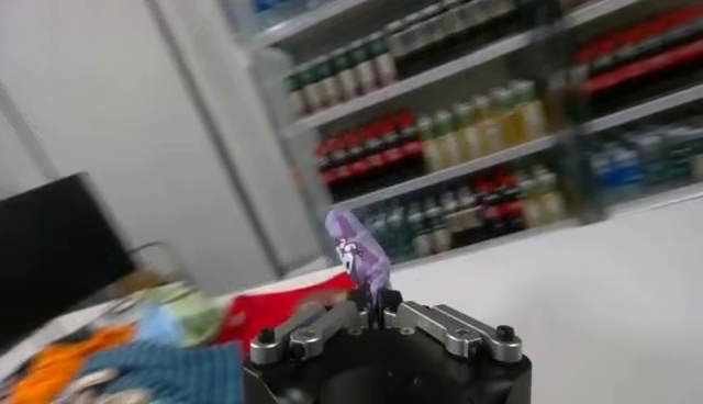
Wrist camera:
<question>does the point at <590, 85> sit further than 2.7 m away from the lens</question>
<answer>No</answer>
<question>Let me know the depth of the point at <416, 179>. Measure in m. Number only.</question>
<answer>1.40</answer>
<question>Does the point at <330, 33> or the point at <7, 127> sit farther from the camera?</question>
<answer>point at <7, 127></answer>
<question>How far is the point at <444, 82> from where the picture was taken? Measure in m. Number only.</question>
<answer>1.60</answer>
